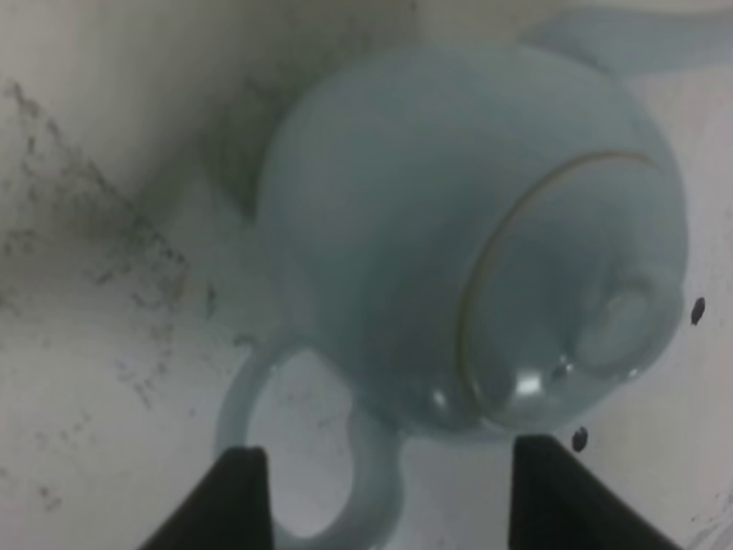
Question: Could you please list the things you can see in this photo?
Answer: A pale blue-grey teapot, a light surface with dark specks, and two dark gripper fingers are in view.

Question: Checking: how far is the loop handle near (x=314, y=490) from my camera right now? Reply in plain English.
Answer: I'd estimate 21.2cm.

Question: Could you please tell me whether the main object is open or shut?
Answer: Shut, with its lid on.

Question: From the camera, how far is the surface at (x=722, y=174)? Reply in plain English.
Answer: 25.6cm from the camera.

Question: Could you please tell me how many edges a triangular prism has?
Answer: Nine edges.

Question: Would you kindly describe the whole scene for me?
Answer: A pale blue-grey teapot with a rounded body stands on a light surface marked with dark specks. Its looped handle is towards the lower left, and its spout points to the upper right. Two dark gripper fingers show at the bottom edge, and the picture is rather dim and blurry.

